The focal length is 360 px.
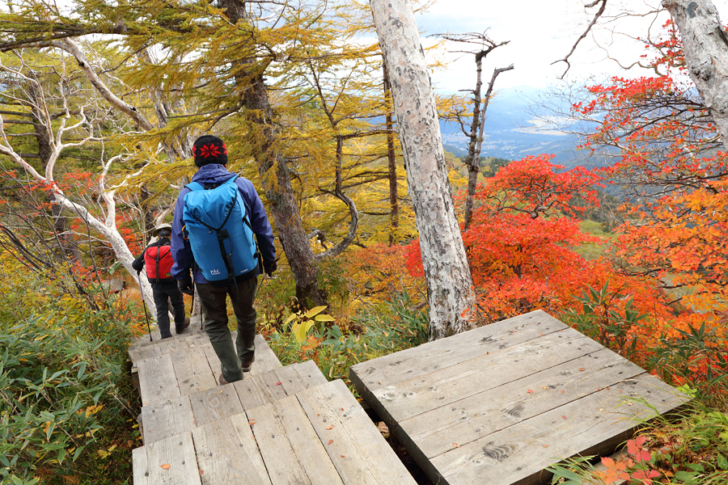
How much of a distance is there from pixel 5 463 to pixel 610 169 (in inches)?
386

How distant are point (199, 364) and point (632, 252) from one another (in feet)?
17.3

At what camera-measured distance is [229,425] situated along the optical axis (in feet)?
6.37

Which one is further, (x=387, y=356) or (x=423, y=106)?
(x=423, y=106)

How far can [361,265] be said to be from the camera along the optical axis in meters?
9.09

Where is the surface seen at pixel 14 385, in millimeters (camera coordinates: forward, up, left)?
(2547, -1024, 2502)

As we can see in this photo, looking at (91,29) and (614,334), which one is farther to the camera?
(91,29)

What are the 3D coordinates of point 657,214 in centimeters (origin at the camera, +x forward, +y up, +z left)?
(406, 32, -335)

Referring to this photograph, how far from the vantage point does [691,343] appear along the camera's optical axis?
250 cm

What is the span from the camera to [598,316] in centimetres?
305

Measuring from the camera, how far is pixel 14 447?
1919 mm

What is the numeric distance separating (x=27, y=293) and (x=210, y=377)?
192 centimetres

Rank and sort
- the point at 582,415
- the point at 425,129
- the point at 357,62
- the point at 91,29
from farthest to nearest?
the point at 357,62 → the point at 91,29 → the point at 425,129 → the point at 582,415

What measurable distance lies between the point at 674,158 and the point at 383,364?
878 cm

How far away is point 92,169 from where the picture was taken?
1479 cm

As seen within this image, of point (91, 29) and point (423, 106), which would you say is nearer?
point (423, 106)

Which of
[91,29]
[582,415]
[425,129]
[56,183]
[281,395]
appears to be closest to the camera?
[582,415]

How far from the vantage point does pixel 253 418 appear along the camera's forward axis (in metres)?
2.00

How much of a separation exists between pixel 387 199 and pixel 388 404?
9777 millimetres

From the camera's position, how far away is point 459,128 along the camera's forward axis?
17.7 feet

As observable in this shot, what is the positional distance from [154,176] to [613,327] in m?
7.14

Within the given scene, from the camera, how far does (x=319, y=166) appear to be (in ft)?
21.1

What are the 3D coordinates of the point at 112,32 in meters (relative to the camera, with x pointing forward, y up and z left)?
(5.30, 3.13, 3.76)
